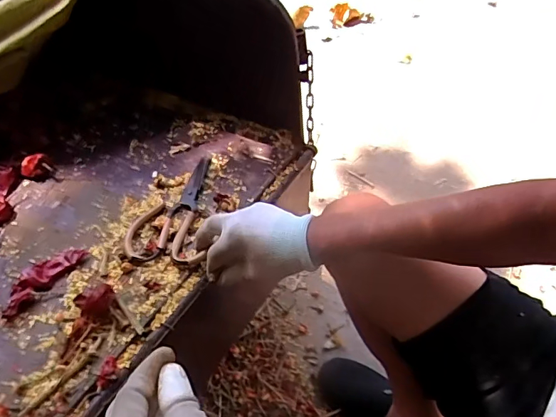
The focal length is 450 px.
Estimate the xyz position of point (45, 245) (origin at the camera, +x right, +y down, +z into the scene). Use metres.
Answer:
(-0.291, 0.046, 0.568)

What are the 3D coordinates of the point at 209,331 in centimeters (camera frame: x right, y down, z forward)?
(-14.7, 26.6, 97.0)

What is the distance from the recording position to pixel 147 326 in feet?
1.565

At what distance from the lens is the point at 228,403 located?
737 millimetres

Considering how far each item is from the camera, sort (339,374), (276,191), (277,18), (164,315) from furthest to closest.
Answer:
(339,374) → (276,191) → (277,18) → (164,315)

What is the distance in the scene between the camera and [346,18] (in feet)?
5.618

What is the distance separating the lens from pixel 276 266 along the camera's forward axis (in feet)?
1.465

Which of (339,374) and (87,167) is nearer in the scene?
(87,167)

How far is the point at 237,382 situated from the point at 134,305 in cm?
34.6

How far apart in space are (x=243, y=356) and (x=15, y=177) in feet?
1.565

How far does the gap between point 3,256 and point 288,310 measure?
21.39 inches

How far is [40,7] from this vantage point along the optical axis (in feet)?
2.027

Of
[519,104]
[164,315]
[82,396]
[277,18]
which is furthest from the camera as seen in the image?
[519,104]

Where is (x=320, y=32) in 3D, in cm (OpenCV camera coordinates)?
(16.2, -67.5, 171.2)

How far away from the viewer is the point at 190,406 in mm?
297

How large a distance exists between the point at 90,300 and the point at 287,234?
0.217m

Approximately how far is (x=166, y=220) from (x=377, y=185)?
2.453ft

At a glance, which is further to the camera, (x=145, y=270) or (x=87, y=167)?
(x=87, y=167)

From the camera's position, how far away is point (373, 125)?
1.950m

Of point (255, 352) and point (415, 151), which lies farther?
point (415, 151)

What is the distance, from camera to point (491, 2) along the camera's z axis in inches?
67.05

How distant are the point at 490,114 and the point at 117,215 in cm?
156.9

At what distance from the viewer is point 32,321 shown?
1.611 ft
